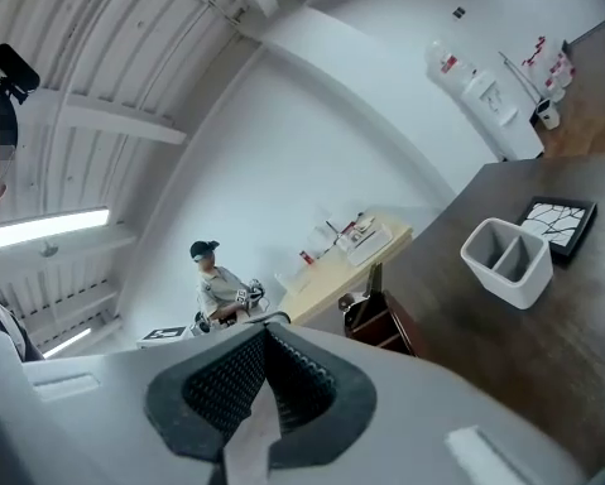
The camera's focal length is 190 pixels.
Prompt: What's the depth to the spot at (312, 107)? A rough figure will do.
Response: 1.5 m.

Prompt: How far apart are the spot at (153, 133) and the spot at (200, 239) in real space, point to point? A rough figure will do.
Response: 1.3 m.

Prompt: how far between the spot at (312, 107) and the spot at (227, 57)
A rough figure will do.
Response: 1.1 m.

Prompt: depth of the spot at (158, 320)
A rough figure will do.
Response: 2.6 m.

Prompt: How far does the camera sit from the spot at (153, 133)? A rough figure will do.
Response: 1.3 m.

Prompt: Compute the depth of the spot at (197, 78) in camera coordinates. A rough figure will do.
Response: 1.4 m.

Prompt: From this vantage point, how far off is the spot at (200, 239)? A rough figure will do.
Response: 2.0 m.

